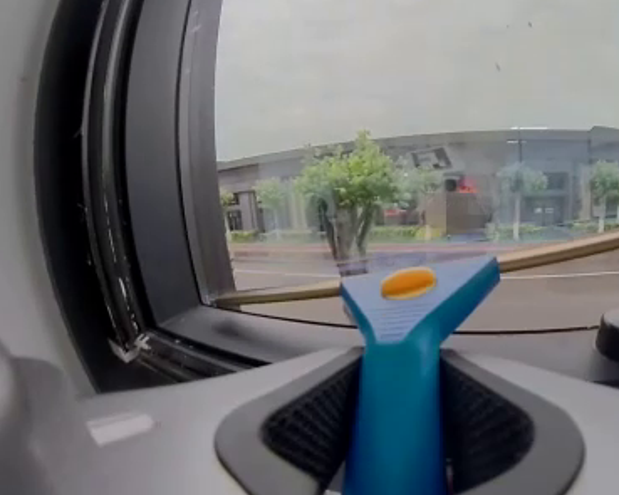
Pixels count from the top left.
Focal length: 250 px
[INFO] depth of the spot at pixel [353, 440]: 0.083 m
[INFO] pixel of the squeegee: [395, 356]
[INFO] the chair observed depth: not found
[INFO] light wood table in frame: NO
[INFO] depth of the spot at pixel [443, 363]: 0.079 m
